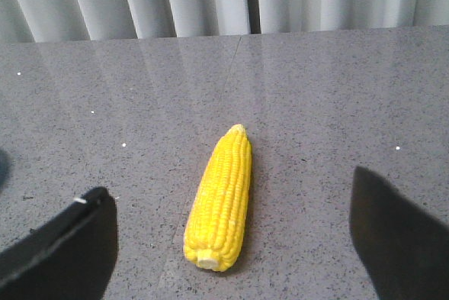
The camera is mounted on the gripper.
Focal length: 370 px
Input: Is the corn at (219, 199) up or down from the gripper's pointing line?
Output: Down
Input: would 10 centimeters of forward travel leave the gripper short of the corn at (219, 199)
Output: Yes
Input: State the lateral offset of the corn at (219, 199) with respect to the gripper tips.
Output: Left by 1.2 centimeters
